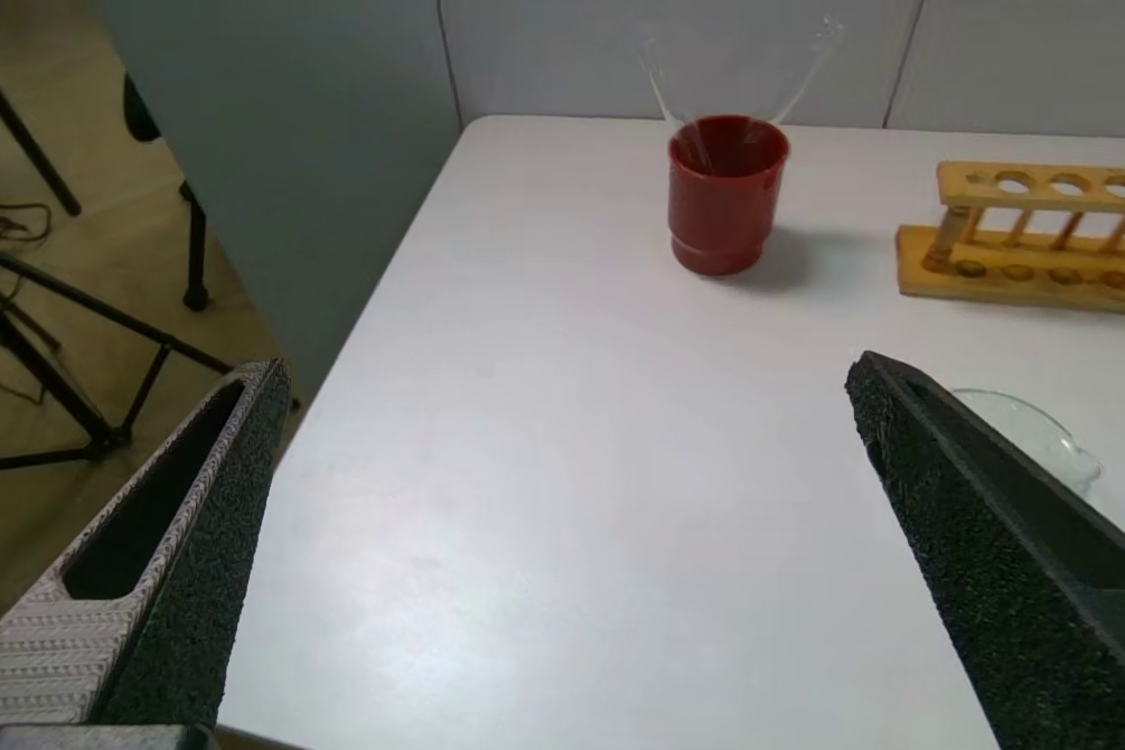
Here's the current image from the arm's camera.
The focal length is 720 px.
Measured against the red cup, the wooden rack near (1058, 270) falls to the right in the image.
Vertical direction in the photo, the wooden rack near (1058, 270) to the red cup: up.
